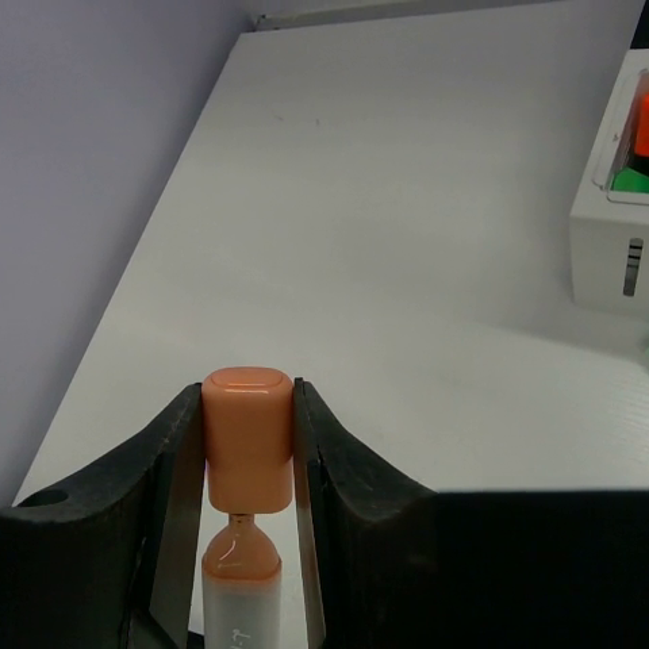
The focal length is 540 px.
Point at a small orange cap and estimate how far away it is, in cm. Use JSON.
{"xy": [246, 399], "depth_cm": 13.6}
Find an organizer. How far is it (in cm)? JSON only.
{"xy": [634, 242], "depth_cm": 27.5}
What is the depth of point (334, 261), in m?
0.50
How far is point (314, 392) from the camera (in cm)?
13.7
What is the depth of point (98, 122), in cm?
59.9
